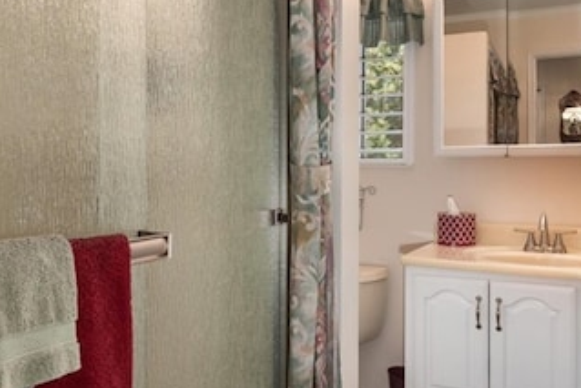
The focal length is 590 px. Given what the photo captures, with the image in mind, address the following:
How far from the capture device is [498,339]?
219cm

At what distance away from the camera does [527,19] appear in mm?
2532

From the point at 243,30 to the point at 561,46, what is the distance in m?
1.70

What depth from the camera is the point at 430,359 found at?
2301 millimetres

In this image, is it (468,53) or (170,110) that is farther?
(468,53)

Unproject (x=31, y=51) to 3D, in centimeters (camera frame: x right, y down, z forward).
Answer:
(-38, -21, 87)

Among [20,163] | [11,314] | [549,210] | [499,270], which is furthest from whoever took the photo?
[549,210]

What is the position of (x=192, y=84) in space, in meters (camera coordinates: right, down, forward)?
(-0.20, -0.23, 1.21)

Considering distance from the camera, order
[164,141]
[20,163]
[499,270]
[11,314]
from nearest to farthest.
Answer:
[11,314], [20,163], [164,141], [499,270]

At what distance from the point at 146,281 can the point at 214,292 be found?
224mm

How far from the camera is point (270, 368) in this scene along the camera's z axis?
151 cm

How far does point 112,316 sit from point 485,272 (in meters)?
1.64

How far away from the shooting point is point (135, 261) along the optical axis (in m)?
0.97

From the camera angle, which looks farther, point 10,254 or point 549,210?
point 549,210

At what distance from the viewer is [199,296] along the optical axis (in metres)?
1.26

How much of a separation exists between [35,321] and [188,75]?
24.0 inches

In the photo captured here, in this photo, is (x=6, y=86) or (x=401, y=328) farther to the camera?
(x=401, y=328)

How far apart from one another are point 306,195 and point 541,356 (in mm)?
1245

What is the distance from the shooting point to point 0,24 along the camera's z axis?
819mm

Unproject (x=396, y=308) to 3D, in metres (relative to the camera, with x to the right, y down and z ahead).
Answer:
(0.52, 0.56, 2.93)

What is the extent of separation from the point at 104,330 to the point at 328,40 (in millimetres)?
901

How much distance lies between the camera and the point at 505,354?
218 cm

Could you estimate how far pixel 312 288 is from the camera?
143 centimetres
